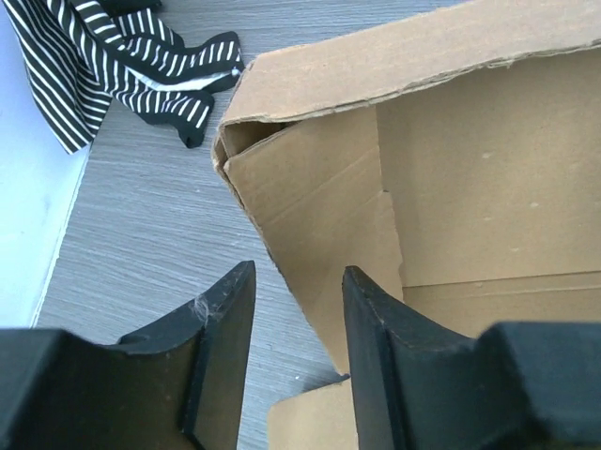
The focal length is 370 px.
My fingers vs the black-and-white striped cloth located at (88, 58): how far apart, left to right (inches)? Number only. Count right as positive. -7.7
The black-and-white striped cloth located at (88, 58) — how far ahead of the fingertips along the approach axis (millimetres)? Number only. 251
